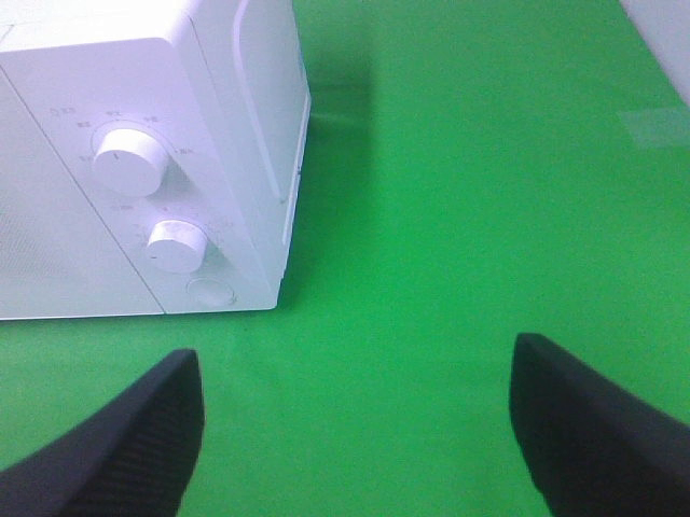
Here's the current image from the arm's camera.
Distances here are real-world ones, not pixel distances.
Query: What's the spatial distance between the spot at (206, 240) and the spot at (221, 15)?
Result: 6 inches
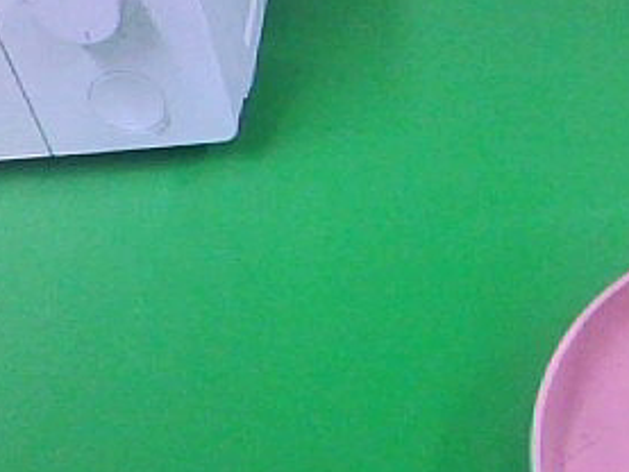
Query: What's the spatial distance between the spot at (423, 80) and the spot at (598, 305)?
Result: 7 inches
